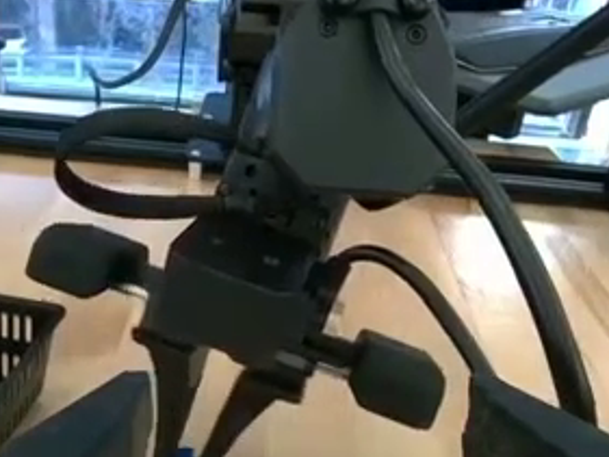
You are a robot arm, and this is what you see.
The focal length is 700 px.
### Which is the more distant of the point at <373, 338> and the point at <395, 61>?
point at <373, 338>

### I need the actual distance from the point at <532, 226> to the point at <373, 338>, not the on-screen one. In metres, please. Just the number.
0.415

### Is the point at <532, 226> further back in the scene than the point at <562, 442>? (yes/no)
Yes

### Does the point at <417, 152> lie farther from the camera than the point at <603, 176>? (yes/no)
No

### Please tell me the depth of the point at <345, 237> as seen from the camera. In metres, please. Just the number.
0.596

